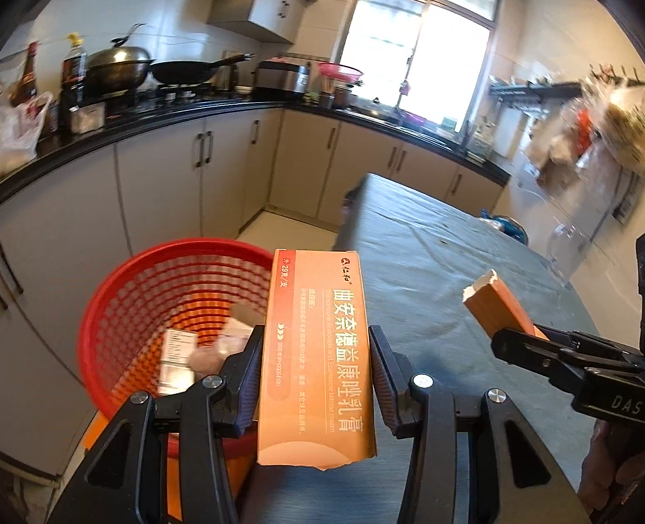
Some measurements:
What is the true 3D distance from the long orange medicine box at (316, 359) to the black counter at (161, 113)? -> About 30.3 in
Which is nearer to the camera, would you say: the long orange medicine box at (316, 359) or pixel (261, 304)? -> The long orange medicine box at (316, 359)
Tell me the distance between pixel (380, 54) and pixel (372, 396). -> About 86.0 in
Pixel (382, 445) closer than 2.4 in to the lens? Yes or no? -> No
